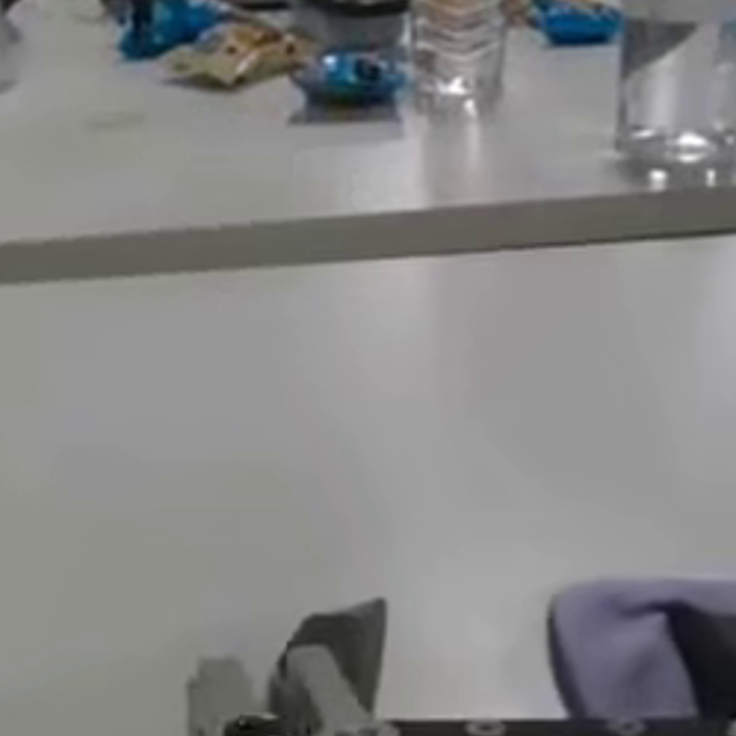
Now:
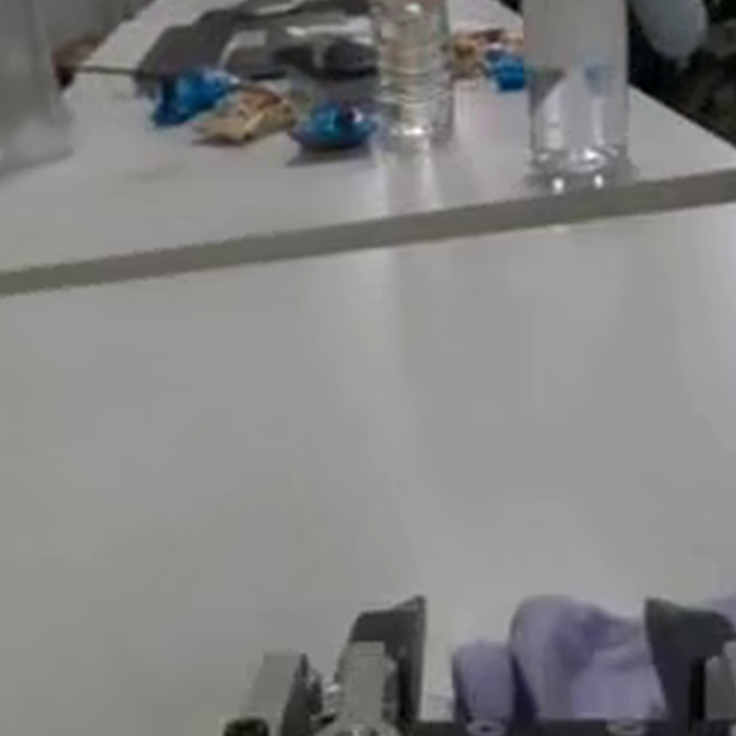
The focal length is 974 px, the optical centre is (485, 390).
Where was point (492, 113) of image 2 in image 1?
[551, 73]
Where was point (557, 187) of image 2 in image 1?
[655, 182]
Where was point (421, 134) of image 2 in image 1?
[462, 94]
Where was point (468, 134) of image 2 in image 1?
[522, 98]
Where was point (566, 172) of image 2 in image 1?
[661, 162]
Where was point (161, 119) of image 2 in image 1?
[130, 50]
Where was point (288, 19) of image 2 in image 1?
out of view
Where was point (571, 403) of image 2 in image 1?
out of view
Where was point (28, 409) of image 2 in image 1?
out of view
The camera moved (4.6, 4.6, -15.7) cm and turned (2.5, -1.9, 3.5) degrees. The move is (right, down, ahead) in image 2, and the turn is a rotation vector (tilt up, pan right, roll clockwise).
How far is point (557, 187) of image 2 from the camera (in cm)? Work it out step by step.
In image 1: (655, 182)
Lens distortion: small
With the camera's turn undone = (655, 182) rotated by (-2.5, 1.9, -3.5) degrees = (675, 214)
Disparity in x = 675 - 557 = 118 px
Pixels from centre = 675 - 485 = 190 px
Depth = (focal length × move right - pixels from centre × move ahead) / disparity = (974 × 4.6 - 190 × (-15.7)) / 118 = (4480.4 - (-2983)) / 118 = 7463.4 / 118 = 63.2 cm
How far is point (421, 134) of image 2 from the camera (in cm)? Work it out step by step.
In image 1: (462, 94)
Lens distortion: small
With the camera's turn undone = (462, 94) rotated by (-2.5, 1.9, -3.5) degrees = (478, 141)
Disparity in x = 478 - 421 = 57 px
Pixels from centre = 478 - 485 = -7 px
Depth = (focal length × move right - pixels from centre × move ahead) / disparity = (974 × 4.6 - (-7) × (-15.7)) / 57 = (4480.4 - 109.9) / 57 = 4370.5 / 57 = 76.7 cm
